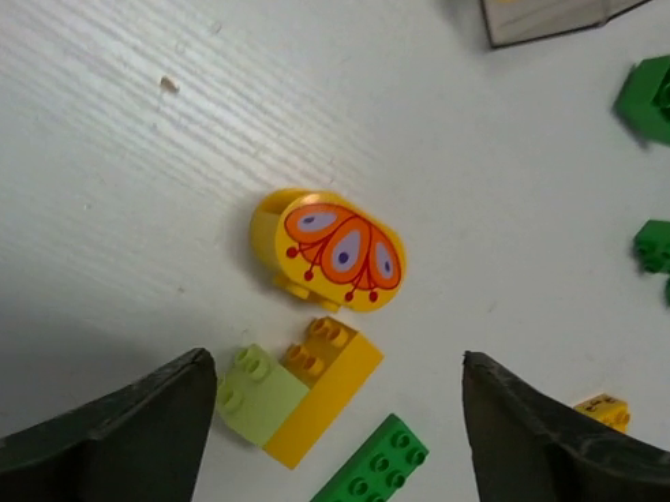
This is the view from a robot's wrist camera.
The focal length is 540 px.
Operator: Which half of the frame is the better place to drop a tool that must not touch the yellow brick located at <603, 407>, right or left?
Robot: left
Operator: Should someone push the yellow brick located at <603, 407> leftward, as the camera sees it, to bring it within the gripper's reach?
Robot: yes
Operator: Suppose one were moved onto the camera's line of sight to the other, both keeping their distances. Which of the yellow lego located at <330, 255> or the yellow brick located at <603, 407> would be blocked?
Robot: the yellow brick
